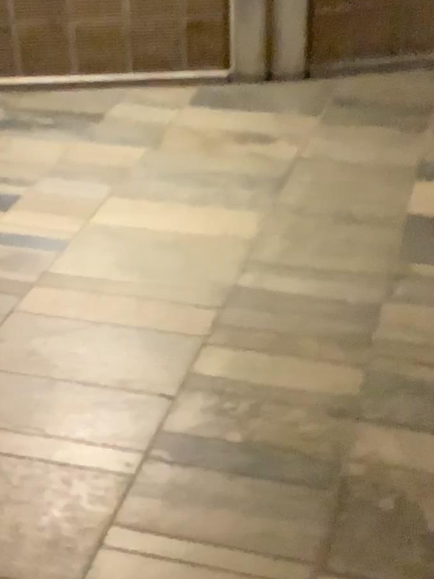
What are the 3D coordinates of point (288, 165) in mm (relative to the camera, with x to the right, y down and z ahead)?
(273, -475, 3855)

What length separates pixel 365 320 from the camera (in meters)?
2.90

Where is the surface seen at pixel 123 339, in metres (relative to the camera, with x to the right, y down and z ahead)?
(-0.26, 0.14, 2.85)

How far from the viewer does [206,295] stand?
120 inches

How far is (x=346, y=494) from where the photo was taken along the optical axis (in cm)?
229

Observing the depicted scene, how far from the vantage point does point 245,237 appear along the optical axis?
3353 millimetres

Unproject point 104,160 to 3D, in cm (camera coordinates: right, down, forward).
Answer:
(-44, -50, 392)

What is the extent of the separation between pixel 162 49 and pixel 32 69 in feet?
1.99

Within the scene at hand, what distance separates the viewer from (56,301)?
9.94ft

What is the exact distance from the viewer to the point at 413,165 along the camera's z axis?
3.84 metres

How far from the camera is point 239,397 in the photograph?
8.55 feet

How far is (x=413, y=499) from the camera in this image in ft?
7.46

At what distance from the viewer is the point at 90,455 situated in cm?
243
